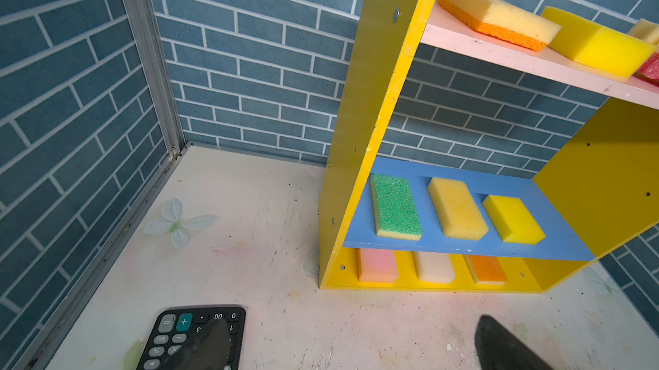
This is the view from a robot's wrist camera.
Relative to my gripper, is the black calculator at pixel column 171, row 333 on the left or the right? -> Left.
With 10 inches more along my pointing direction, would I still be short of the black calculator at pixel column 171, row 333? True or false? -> False.
